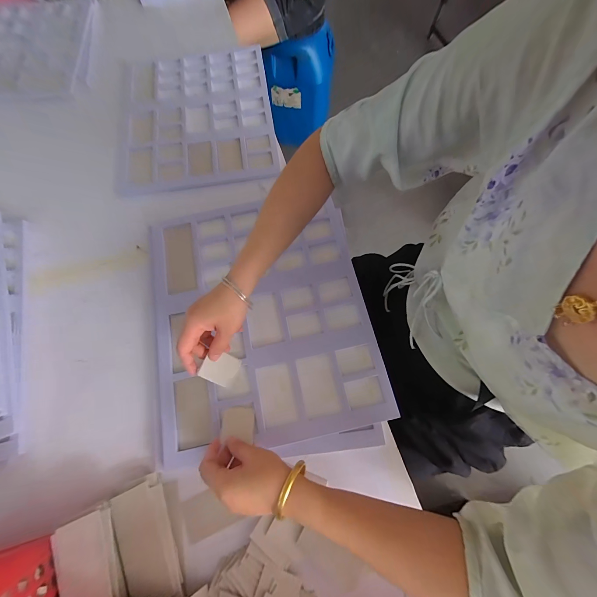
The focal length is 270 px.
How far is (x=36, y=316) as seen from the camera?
473mm

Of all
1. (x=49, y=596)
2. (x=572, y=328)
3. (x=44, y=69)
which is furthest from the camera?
(x=44, y=69)

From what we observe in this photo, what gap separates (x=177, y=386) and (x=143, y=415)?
0.09 m

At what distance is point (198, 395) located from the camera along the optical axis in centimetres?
41.1

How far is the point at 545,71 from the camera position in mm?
169

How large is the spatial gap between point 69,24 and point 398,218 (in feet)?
3.20

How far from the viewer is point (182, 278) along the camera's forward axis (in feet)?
1.59

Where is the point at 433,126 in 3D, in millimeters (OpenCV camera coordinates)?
(120, -153, 238)

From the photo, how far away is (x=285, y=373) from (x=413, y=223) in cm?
41.2

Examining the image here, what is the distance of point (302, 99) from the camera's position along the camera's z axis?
50.71 inches

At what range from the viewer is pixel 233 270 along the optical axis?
0.34 m

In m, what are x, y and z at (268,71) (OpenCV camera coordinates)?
(-0.131, -0.981, 1.156)

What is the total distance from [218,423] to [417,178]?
430mm

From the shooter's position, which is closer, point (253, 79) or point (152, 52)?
point (253, 79)

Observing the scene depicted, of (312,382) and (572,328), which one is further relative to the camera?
(312,382)

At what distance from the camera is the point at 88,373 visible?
45.2 centimetres

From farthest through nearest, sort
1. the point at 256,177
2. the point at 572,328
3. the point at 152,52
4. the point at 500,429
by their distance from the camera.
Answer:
1. the point at 152,52
2. the point at 256,177
3. the point at 500,429
4. the point at 572,328

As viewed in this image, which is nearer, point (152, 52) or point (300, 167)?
point (300, 167)

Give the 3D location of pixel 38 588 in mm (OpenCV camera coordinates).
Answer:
(-299, 334, 308)

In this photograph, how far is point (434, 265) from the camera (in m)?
0.40

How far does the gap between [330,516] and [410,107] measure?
40.4 centimetres

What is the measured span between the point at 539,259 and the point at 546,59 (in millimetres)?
130

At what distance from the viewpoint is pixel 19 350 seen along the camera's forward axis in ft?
1.43
